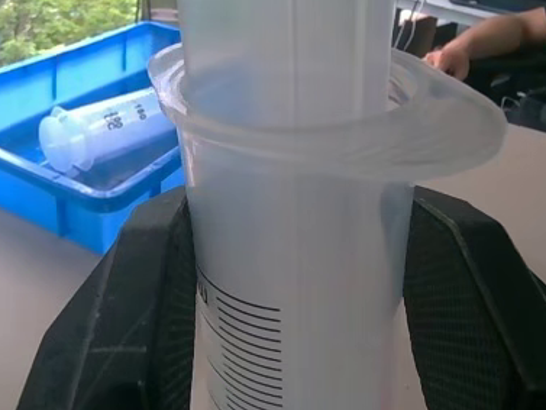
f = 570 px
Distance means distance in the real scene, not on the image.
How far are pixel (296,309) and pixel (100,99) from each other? 55.9 cm
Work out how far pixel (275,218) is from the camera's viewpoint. 8.0 cm
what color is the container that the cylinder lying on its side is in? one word blue
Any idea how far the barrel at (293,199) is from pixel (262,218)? 0.5 cm
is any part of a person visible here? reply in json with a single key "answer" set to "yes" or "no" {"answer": "yes"}
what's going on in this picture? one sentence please a black gripper is holding a clear plastic cylinder with black markings, with a blue bin and a person's arm in the background.
